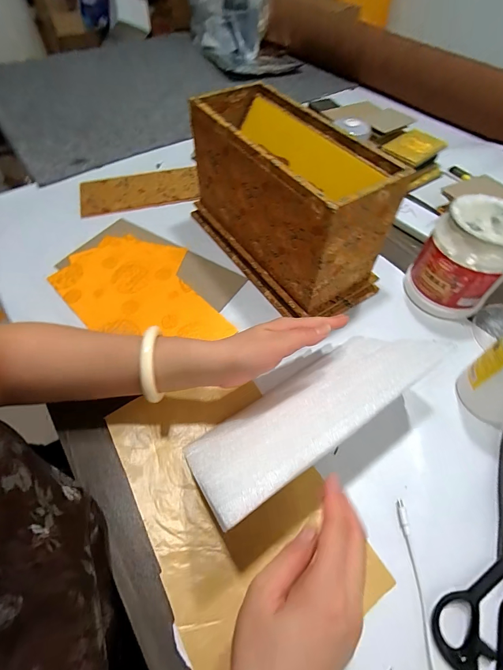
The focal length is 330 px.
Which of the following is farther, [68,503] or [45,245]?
[45,245]

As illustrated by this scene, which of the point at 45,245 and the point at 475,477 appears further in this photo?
the point at 45,245

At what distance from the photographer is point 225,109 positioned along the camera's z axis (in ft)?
1.595

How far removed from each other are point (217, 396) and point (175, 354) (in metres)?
0.105

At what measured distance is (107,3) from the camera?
151.2cm

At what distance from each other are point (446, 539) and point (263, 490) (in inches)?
8.54

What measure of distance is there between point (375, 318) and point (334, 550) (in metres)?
0.337

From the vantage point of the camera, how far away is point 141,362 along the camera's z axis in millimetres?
337

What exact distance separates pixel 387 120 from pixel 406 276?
0.396 meters

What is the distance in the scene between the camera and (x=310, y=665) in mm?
198

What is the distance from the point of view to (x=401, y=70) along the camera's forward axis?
803 millimetres

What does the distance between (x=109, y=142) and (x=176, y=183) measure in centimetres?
22.5

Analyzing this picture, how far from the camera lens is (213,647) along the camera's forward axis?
300 millimetres

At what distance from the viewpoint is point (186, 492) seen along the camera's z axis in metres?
0.364

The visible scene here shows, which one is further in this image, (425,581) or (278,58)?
(278,58)

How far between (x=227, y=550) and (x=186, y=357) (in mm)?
192

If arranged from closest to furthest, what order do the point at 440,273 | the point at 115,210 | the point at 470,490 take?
the point at 470,490 < the point at 440,273 < the point at 115,210

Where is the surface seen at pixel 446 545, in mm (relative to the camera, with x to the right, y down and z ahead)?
(190, 203, 337)

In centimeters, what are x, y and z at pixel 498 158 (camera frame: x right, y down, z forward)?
(57.0, -41.2, 74.1)

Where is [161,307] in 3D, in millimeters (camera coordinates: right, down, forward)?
(-135, -45, 495)

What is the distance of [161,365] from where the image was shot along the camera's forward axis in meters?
0.340

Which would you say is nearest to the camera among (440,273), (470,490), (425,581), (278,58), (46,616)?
(46,616)

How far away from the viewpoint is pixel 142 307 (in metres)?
0.494
